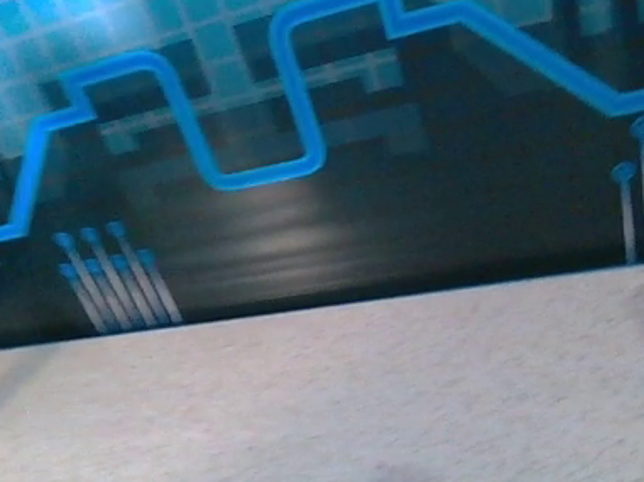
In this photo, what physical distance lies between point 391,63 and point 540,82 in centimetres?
12.6

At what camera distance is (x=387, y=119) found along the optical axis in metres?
0.604

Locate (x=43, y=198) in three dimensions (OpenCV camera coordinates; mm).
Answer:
(-308, -46, 743)

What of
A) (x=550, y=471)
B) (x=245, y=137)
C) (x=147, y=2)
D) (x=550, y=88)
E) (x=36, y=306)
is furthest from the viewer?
(x=36, y=306)

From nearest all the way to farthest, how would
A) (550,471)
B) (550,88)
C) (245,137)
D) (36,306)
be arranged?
(550,471) < (550,88) < (245,137) < (36,306)

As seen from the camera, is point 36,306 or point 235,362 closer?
point 235,362

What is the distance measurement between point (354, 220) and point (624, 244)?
0.258 metres

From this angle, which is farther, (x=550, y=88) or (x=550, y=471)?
(x=550, y=88)

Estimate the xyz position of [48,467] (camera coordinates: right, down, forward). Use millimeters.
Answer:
(-260, 215, 618)

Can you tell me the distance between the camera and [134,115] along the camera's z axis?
663 mm

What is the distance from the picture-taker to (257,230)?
69.8cm

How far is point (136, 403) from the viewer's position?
26.08 inches

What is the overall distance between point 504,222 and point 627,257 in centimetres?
12.1

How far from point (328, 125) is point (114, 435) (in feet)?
1.175

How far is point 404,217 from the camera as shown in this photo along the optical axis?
651 mm

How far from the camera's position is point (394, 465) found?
1.595 feet

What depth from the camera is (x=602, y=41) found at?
529 millimetres

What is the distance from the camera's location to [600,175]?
58.4cm

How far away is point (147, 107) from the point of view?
654 mm

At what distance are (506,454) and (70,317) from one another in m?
0.582

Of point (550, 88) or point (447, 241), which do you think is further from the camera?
point (447, 241)

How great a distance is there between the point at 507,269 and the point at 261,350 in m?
0.262

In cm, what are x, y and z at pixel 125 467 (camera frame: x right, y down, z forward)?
(-17.5, 20.3, 58.3)
